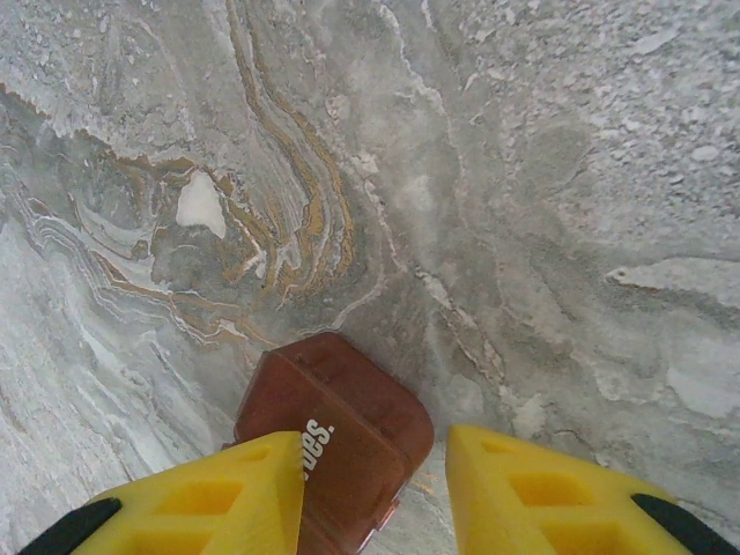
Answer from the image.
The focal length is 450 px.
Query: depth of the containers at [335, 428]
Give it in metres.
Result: It's about 0.089 m away.
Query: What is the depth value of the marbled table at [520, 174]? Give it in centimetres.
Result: Maybe 8.8 cm.
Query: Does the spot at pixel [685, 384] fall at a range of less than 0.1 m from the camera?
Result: yes
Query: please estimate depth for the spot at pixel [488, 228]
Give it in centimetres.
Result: I'd estimate 9.2 cm.
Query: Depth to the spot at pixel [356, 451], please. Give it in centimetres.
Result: I'd estimate 8.7 cm.
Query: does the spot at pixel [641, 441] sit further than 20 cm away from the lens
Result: no
